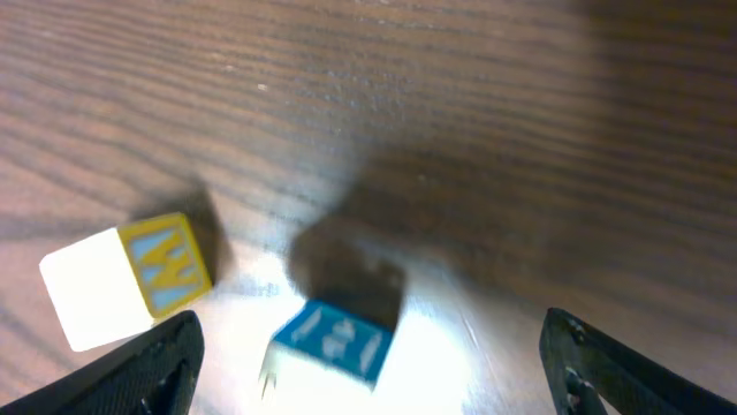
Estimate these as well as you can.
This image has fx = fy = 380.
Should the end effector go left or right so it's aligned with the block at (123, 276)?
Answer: left
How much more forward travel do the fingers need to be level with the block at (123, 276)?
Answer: about 0.6 in
